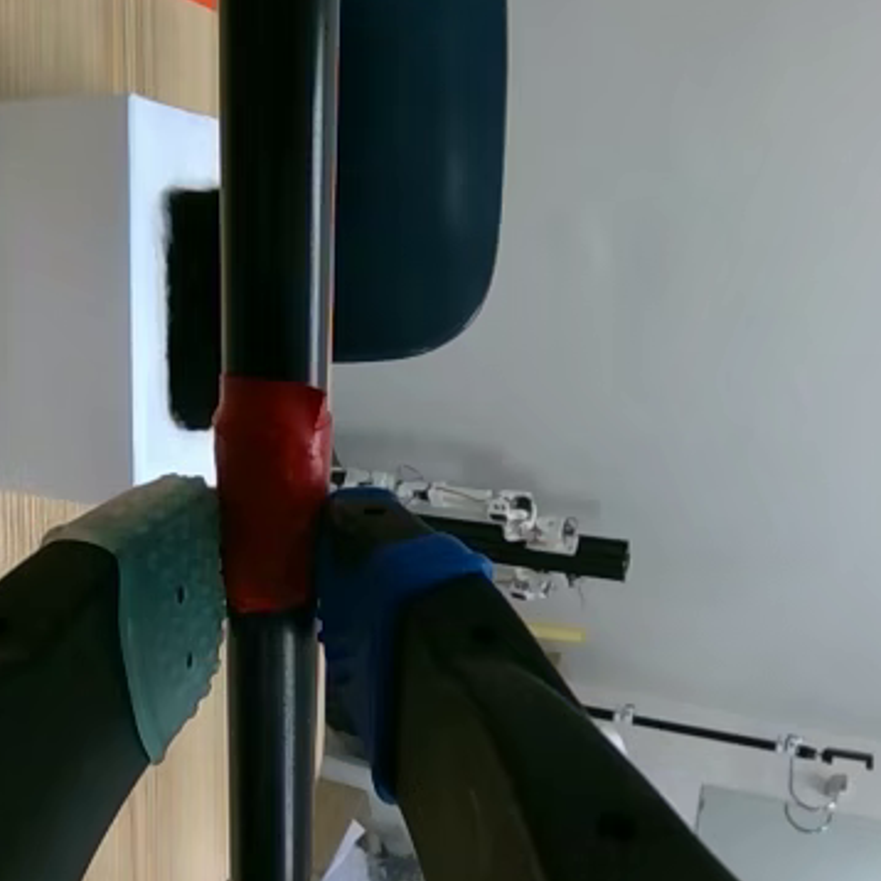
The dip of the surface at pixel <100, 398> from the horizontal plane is 90°.
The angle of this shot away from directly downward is 69°.
